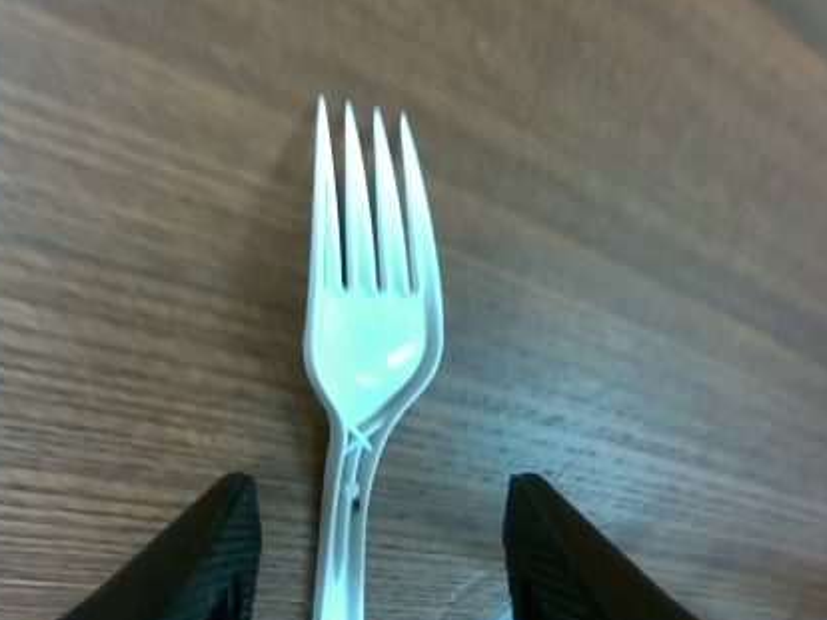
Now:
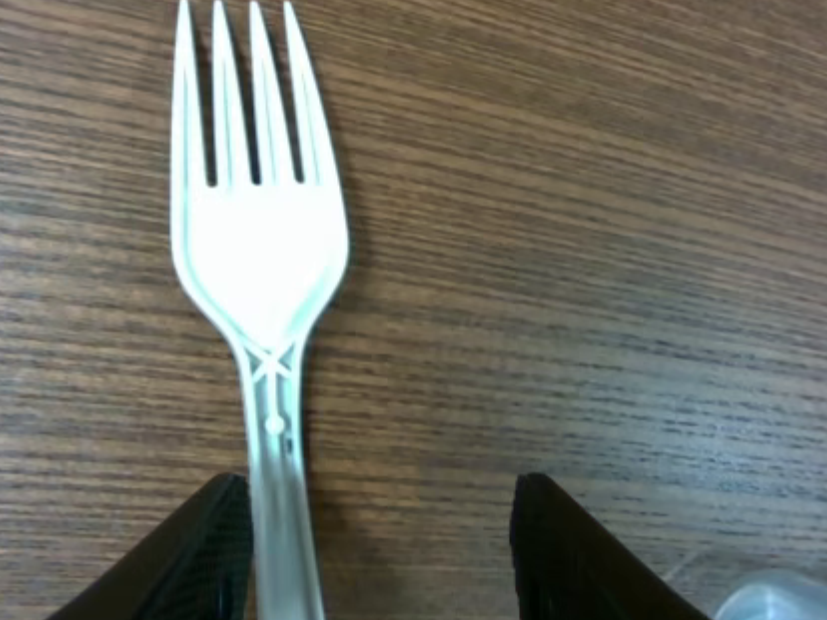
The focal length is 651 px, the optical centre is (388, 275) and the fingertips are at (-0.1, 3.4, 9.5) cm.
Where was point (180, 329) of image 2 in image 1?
[279, 399]
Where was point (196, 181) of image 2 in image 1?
[332, 280]
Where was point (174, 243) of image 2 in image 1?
[307, 330]
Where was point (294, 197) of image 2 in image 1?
[408, 305]
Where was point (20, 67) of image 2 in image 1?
[177, 142]
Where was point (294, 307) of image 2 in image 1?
[389, 393]
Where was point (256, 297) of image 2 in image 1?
[359, 382]
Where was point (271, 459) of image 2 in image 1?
[344, 517]
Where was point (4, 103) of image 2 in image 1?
[160, 172]
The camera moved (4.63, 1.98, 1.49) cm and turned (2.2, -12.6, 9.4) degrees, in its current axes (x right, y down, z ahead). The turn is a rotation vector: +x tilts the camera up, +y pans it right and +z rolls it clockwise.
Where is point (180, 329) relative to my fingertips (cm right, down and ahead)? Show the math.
In image 1: (279, 399)
Lens distortion: small
Corrected for the turn = (279, 399) rotated by (-2.2, 12.6, -9.4) degrees = (446, 428)
Parallax in x = 446 - 180 = 266 px
Pixels from centre = 446 - 388 = 58 px
Depth = (focal length × move right - pixels from centre × move ahead) / parallax = (651 × 4.63 - 58 × 1.49) / 266 = (3014.13 - 86.42) / 266 = 2927.71 / 266 = 11.0 cm
Right of the camera = (x - centre x) × depth / focal length = (180 - 388) × 11.0 / 651 = -3.5 cm
Down from the camera = (y - centre y) × depth / focal length = (329 - 275) × 11.0 / 651 = 0.9 cm
From the fingertips = (right, down, depth) - fingertips = (-3.5, 0.9, 11.0) - (-0.1, 3.4, 9.5) = (-3.4, -2.5, 1.5) cm
Is that point where the fingertips would close? no
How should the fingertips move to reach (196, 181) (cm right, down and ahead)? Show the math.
In image 1: (332, 280)
Lens distortion: small
Corrected for the turn = (332, 280) rotated by (-2.2, 12.6, -9.4) degrees = (479, 302)
Parallax in x = 479 - 196 = 283 px
Pixels from centre = 479 - 388 = 91 px
Depth = (focal length × move right - pixels from centre × move ahead) / parallax = (651 × 4.63 - 91 × 1.49) / 283 = (3014.13 - 135.59) / 283 = 2878.54 / 283 = 10.2 cm
Right of the camera = (x - centre x) × depth / focal length = (196 - 388) × 10.2 / 651 = -3.0 cm
Down from the camera = (y - centre y) × depth / focal length = (181 - 275) × 10.2 / 651 = -1.5 cm
From the fingertips = (right, down, depth) - fingertips = (-3.0, -1.5, 10.2) - (-0.1, 3.4, 9.5) = (-2.9, -4.9, 0.7) cm
Is that point where the fingertips would close? no
